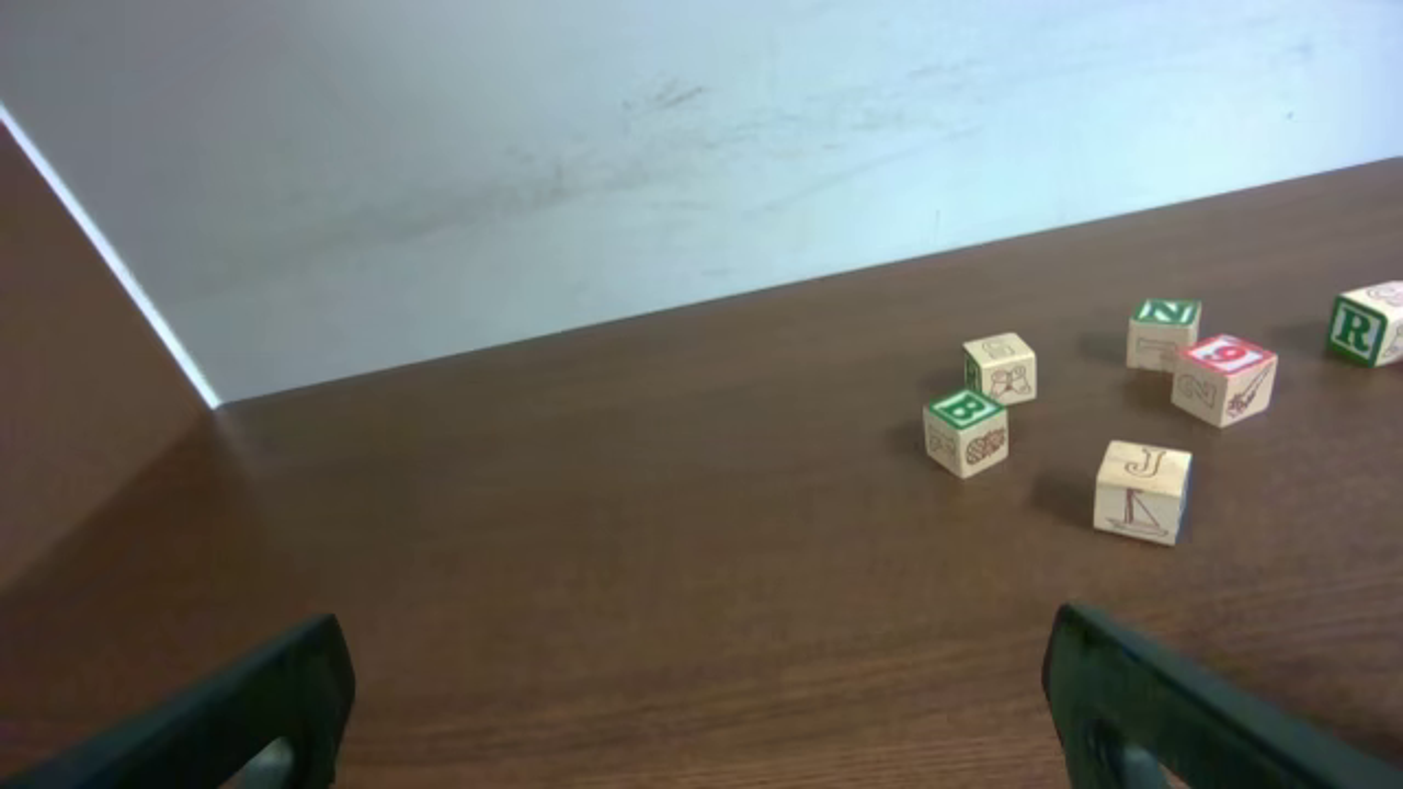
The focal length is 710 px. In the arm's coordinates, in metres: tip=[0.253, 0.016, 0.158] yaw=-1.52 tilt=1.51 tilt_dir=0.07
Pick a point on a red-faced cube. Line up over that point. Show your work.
Red-faced cube: pixel (1224, 371)
Spot straight below the gripper: below the image
Error right in the image ≈ 0.223 m
Error up in the image ≈ 0.232 m
Image right, in the arm's axes = (cos(yaw), sin(yaw)) = (cos(-1.52), sin(-1.52)) = (0.051, -0.999)
Image up, in the arm's axes = (-sin(yaw), cos(yaw)) = (0.999, 0.051)
Move = error right × image right + error up × image up = 0.223 × (0.051, -0.999) + 0.232 × (0.999, 0.051) = (0.243, -0.211) m
New position = tip + move = (0.253, 0.016) + (0.243, -0.211) = (0.496, -0.195) m
Distance to move = √(0.243² + (-0.211)²) = 0.322 m
Lined up already (within 0.02 m)? 0.322 ≥ 0.02, so no
